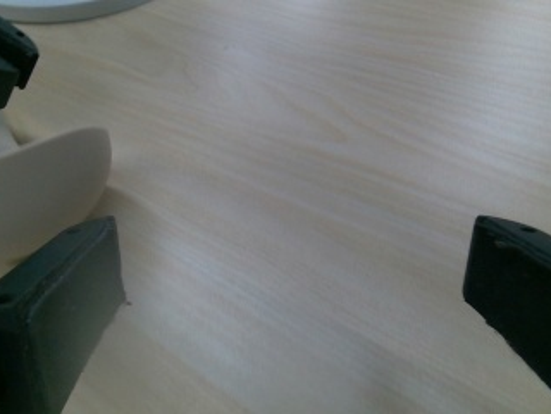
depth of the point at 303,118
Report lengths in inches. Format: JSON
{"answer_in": 8.2}
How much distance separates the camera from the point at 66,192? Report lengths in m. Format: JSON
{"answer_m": 0.125}
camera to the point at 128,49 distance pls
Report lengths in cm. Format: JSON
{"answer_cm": 25.1}
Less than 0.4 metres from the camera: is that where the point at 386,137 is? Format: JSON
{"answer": true}
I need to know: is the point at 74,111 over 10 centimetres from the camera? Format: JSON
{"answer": true}
